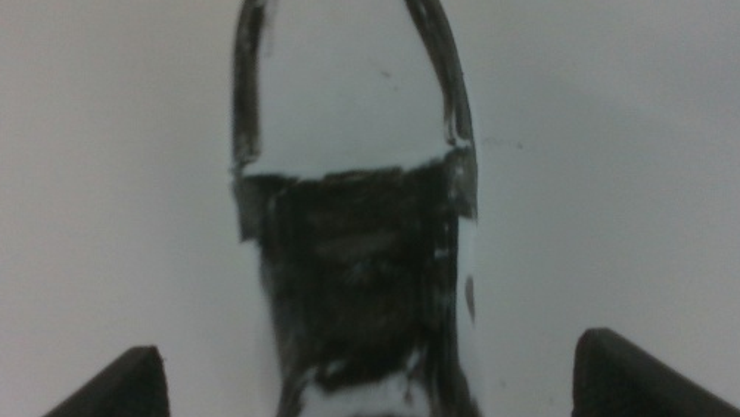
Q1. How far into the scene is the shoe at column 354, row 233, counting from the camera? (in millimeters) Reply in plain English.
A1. The shoe at column 354, row 233 appears at a camera distance of 129mm.

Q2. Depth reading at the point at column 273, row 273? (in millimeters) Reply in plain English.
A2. The camera is separated from the point at column 273, row 273 by 133mm.

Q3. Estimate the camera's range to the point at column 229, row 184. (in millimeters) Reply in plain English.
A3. The point at column 229, row 184 is at a depth of 171mm.

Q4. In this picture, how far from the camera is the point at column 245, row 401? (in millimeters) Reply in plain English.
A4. The point at column 245, row 401 sits 181mm from the camera.

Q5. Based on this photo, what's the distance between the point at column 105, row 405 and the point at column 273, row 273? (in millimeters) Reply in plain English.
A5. distance from the point at column 105, row 405 to the point at column 273, row 273 is roughly 46mm

